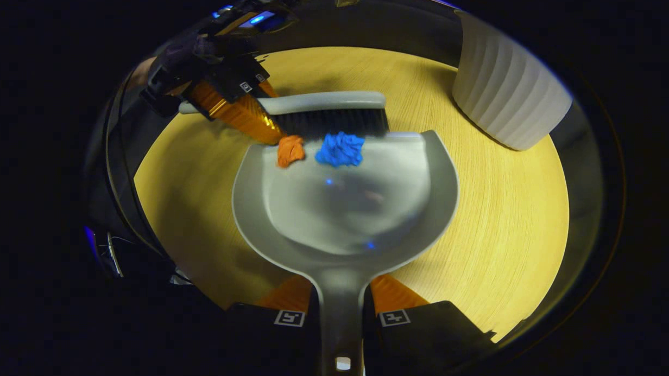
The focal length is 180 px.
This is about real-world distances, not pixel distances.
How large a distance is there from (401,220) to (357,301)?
9.3 cm

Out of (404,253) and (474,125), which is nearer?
(404,253)

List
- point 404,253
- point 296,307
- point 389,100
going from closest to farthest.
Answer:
1. point 296,307
2. point 404,253
3. point 389,100

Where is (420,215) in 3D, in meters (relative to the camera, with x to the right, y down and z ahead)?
(0.080, 0.029, 0.145)

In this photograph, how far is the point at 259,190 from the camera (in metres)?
0.181

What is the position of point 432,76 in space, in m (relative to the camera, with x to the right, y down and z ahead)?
(0.206, -0.274, 0.252)

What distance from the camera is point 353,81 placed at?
26.1cm

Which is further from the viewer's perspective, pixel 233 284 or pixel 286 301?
pixel 233 284

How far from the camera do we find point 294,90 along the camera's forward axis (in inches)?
10.85

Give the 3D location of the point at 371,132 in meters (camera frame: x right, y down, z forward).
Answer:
(0.038, -0.067, 0.172)

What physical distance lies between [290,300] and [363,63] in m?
0.462

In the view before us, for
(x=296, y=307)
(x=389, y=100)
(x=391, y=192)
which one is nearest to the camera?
(x=296, y=307)

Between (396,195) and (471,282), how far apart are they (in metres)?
0.140

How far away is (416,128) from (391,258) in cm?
18.0

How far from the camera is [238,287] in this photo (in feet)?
0.491

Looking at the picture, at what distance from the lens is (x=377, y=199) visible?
16.3 centimetres

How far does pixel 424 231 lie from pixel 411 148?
9.9cm

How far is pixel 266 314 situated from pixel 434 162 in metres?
0.189

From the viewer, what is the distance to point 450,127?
190 millimetres

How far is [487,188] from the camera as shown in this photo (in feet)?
0.483

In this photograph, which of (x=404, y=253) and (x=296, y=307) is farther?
(x=404, y=253)

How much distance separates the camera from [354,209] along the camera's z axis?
0.164m

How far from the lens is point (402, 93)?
0.231m
